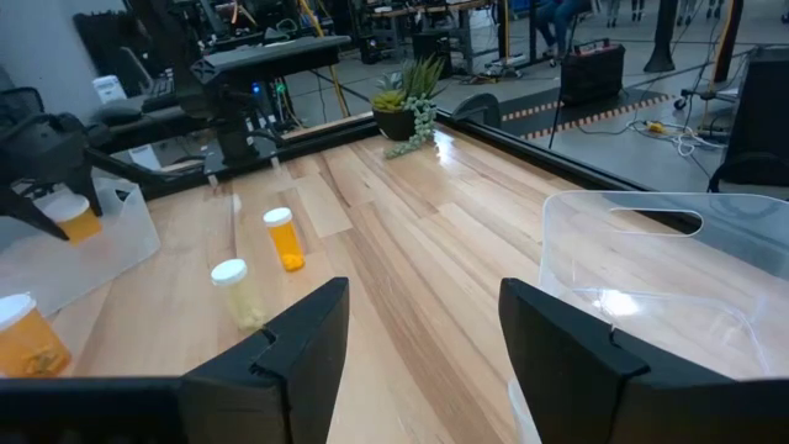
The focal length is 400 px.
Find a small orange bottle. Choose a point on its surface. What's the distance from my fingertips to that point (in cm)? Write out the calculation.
Where the fingertips would meet: pixel (429, 292), depth ≈ 10.9 cm
Small orange bottle: pixel (277, 220), depth ≈ 37.3 cm
Forward = object depth − fingertip depth = 37.3 − 10.9 = 26.4 cm
Right of the fingertips ≈ -11.7 cm
Down from the fingertips ≈ -2.3 cm
Distance = √(forward² + right² + down²) = √(26.4² + (-11.7)² + (-2.3)²) = 29.0 cm
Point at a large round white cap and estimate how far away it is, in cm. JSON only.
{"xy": [20, 306], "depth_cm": 30.7}
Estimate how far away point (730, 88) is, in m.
2.66
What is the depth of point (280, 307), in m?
0.35
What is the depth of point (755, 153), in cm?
176.5
